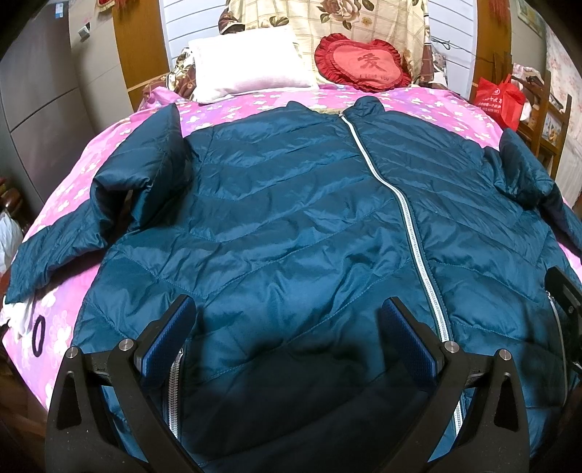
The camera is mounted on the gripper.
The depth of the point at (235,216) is 0.192 m.
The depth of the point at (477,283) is 0.121 m.
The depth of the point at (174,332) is 0.084 m.
